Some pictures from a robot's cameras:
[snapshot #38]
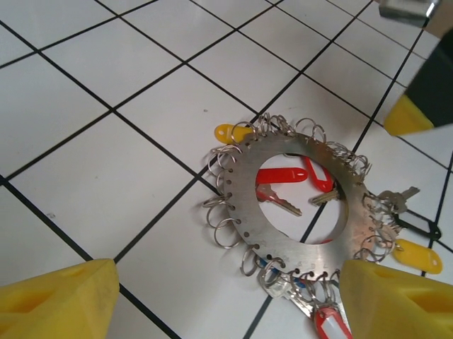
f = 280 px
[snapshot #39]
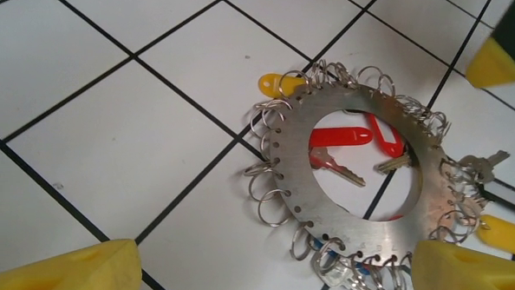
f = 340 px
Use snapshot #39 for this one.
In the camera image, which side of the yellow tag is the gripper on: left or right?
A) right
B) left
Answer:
B)
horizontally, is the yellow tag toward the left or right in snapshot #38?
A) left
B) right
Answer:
B)
